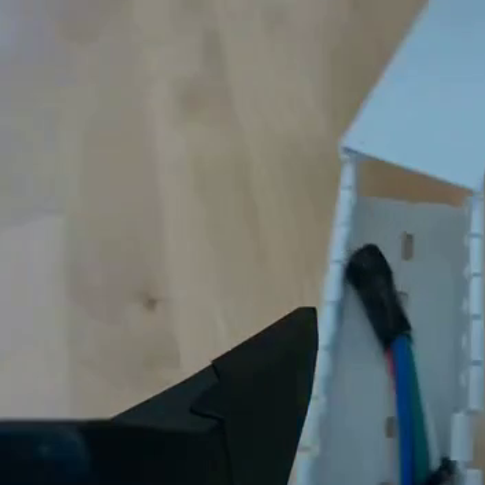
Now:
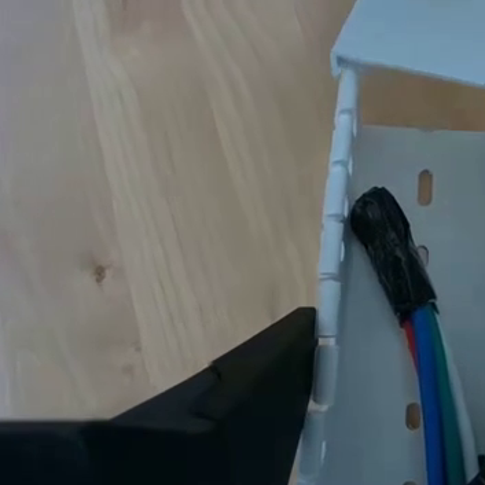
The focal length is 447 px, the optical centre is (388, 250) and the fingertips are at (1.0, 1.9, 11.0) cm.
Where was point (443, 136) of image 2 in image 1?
[422, 208]
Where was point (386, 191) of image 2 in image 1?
[376, 247]
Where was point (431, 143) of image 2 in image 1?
[413, 213]
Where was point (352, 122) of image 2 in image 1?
[352, 196]
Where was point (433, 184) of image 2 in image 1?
[414, 244]
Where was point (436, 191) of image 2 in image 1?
[416, 250]
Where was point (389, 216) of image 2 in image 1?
[377, 266]
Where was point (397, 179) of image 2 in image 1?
[386, 239]
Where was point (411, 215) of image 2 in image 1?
[395, 266]
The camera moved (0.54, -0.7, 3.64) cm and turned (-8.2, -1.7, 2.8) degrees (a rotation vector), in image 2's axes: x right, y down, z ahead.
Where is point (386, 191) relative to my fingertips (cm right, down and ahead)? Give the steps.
In image 1: (376, 247)
Lens distortion: small
With the camera's turn undone = (376, 247) rotated by (8.2, 1.7, -2.8) degrees = (388, 183)
Parallax in y = 183 - 191 = -8 px, too small to triangulate
Depth by eye ≈ 12.9 cm
Right of the camera = (x - centre x) · depth / focal length = (386 - 388) · 12.9 / 447 = -0.1 cm
Down from the camera = (y - centre y) · depth / focal length = (191 - 250) · 12.9 / 447 = -1.7 cm
Offset = (right, down, depth) - fingertips = (-0.1, -1.7, 12.9) - (1.0, 1.9, 11.0) = (-1.1, -3.6, 1.9) cm
Between the fingers? no
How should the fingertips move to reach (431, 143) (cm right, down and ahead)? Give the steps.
In image 1: (413, 213)
Lens distortion: small
With the camera's turn undone = (413, 213) rotated by (8.2, 1.7, -2.8) degrees = (424, 146)
Parallax in x = 424 - 431 = -7 px, too small to triangulate
Depth by eye ≈ 14.2 cm
Right of the camera = (x - centre x) · depth / focal length = (431 - 388) · 14.2 / 447 = 1.4 cm
Down from the camera = (y - centre y) · depth / focal length = (143 - 250) · 14.2 / 447 = -3.4 cm
Offset = (right, down, depth) - fingertips = (1.4, -3.4, 14.2) - (1.0, 1.9, 11.0) = (0.4, -5.3, 3.2) cm
Between the fingers? no
